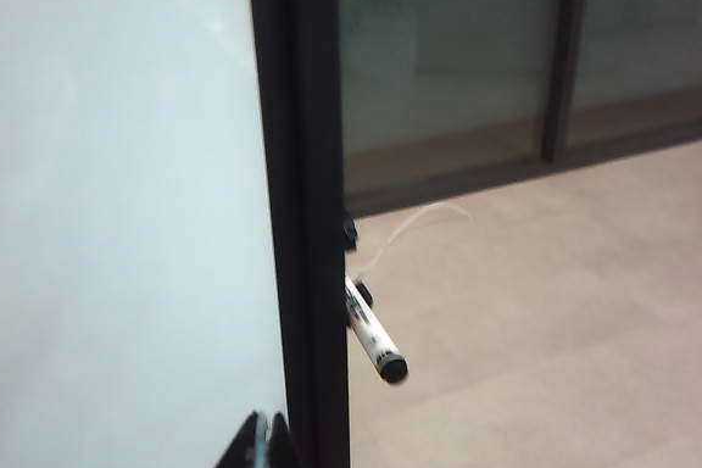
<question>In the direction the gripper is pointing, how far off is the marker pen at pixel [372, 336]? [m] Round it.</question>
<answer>Roughly 0.16 m</answer>
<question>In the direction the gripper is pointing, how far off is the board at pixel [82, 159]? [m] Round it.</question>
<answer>Roughly 0.16 m</answer>
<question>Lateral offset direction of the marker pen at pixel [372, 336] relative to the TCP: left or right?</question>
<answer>Right</answer>
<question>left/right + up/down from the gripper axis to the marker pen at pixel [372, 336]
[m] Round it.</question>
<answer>Right: 0.03 m / down: 0.14 m</answer>
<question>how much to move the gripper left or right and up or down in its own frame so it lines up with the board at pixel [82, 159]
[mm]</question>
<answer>Left: 99 mm / down: 30 mm</answer>
